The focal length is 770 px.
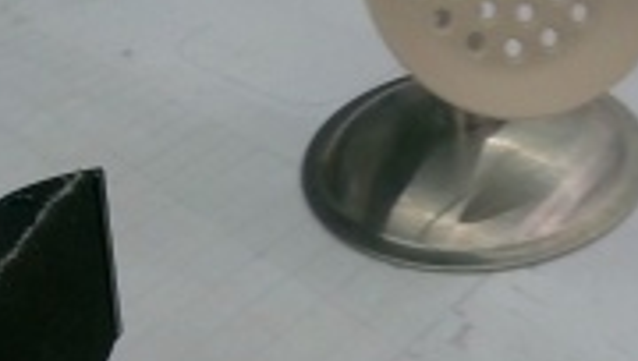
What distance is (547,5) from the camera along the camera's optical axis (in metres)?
0.265

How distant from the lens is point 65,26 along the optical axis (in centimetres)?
52.9

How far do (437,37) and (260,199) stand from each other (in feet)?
0.354

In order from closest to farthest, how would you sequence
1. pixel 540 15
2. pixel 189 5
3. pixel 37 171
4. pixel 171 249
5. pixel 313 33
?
pixel 540 15 < pixel 171 249 < pixel 37 171 < pixel 313 33 < pixel 189 5

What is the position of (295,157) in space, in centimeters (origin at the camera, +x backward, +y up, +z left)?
(-35.4, 1.1, 1.0)

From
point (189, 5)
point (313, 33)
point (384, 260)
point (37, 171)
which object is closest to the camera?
point (384, 260)

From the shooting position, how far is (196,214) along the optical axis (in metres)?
0.333

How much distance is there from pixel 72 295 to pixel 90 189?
0.046ft

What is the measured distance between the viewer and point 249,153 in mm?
363

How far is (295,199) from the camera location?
1.078 feet

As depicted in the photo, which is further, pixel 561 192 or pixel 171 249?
pixel 171 249

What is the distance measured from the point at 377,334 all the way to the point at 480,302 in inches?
1.46

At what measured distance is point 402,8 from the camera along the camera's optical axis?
0.269m

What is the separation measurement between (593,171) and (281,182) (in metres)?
0.130

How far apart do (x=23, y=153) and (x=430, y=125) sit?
0.210m

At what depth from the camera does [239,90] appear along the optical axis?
0.413 m

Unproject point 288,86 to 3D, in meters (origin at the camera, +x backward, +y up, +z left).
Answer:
(-0.408, 0.050, 0.016)

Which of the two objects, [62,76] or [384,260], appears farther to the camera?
[62,76]

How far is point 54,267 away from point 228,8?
44.1 centimetres

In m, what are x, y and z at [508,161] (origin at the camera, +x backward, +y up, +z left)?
(-0.311, 0.008, -0.077)

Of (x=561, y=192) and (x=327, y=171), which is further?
(x=327, y=171)

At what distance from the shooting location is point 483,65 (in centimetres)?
27.5

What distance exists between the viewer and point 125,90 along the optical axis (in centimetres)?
43.9
